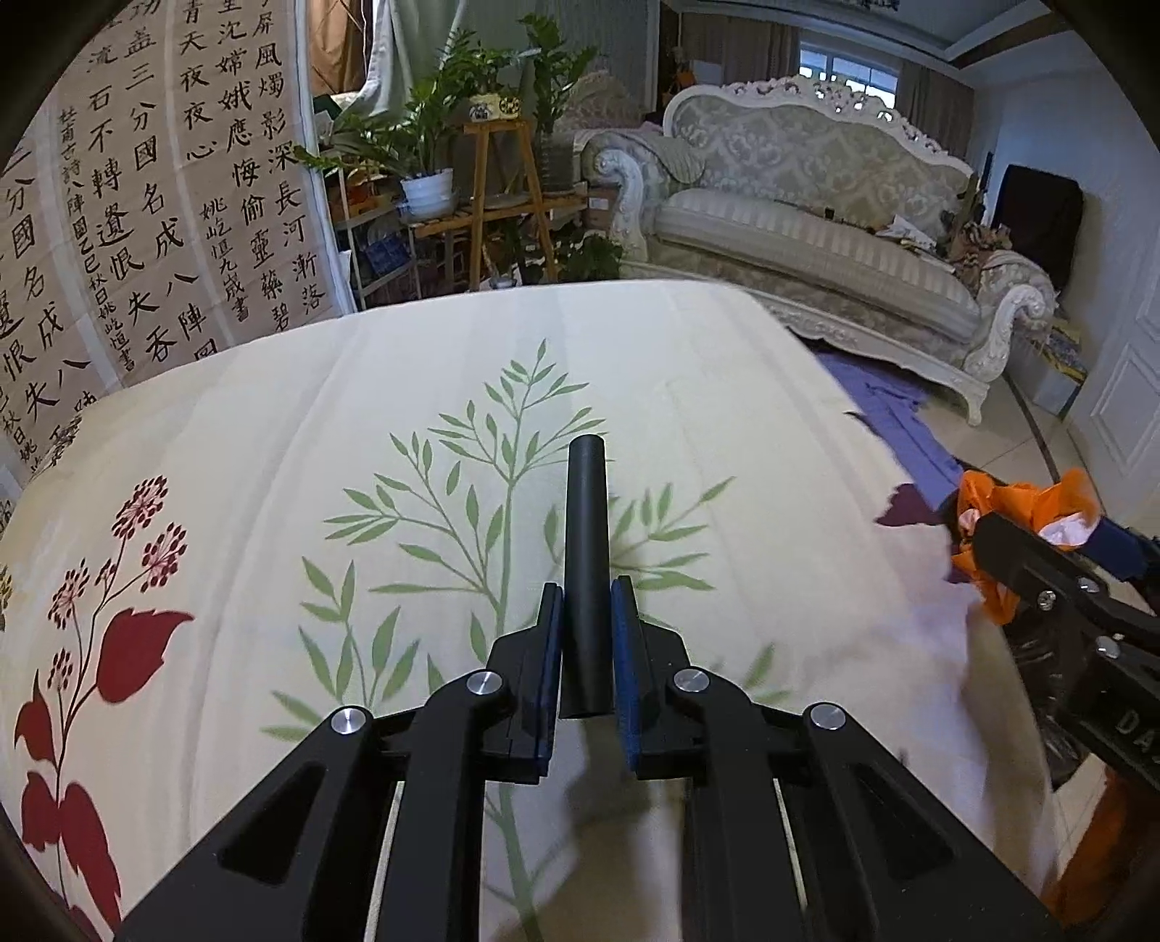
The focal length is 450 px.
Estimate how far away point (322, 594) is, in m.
0.148
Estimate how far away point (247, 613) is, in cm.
13.8
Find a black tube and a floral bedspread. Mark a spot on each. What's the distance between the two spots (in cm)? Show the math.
Black tube: pixel (586, 682), depth ≈ 10.5 cm
Floral bedspread: pixel (296, 524), depth ≈ 17.0 cm
Difference across the image ≈ 13.5 cm
Depth difference = 17.0 - 10.5 = 6.5 cm
Total distance = sqrt(difference across the image^2 + depth difference^2) = sqrt(13.5^2 + 6.5^2) = 15.0 cm
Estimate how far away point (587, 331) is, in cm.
27.7
